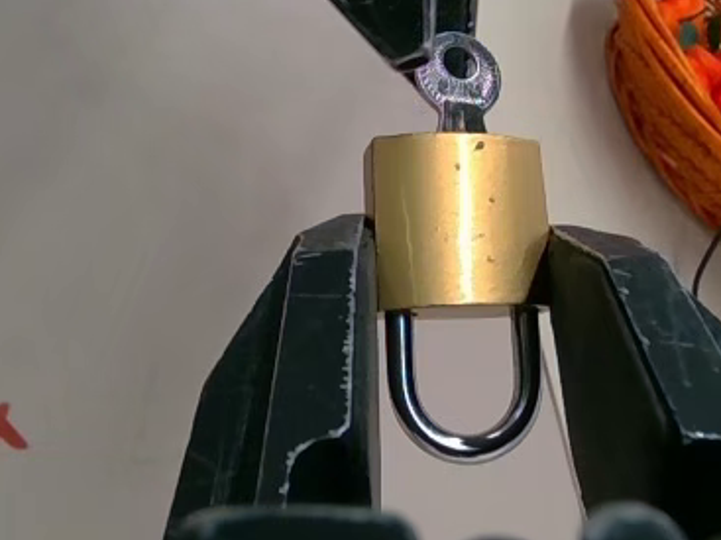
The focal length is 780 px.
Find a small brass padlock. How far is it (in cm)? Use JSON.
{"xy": [454, 195], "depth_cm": 9.6}
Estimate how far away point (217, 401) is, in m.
0.07
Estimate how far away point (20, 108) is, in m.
0.24
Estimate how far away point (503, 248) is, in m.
0.10
